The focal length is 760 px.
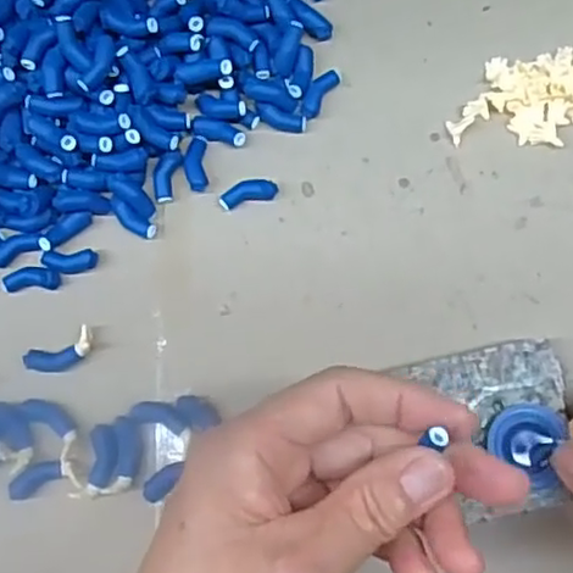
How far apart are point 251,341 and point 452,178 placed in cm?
11.1

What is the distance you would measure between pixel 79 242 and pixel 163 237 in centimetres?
3.6

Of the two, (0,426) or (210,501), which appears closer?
(210,501)

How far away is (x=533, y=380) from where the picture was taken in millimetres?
293

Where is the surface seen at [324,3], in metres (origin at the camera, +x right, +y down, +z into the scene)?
(0.018, -0.129, 0.341)

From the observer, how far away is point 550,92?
0.325 meters

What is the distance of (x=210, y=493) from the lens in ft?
0.722

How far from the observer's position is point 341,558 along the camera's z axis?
0.713 feet

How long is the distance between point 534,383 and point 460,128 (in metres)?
0.112

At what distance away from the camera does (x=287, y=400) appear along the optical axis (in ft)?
0.770

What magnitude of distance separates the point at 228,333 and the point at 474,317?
102mm

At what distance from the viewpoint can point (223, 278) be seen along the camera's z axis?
323mm

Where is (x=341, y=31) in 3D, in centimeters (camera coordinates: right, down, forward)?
(2.5, -11.5, 33.9)

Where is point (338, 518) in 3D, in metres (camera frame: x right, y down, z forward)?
(0.015, 0.066, 0.220)

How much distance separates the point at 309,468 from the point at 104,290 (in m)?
0.130

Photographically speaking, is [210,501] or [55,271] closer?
[210,501]

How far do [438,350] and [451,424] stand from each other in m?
0.078

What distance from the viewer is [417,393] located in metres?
0.241

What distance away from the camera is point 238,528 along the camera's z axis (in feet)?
0.703

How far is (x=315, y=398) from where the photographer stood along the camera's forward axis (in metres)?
0.236
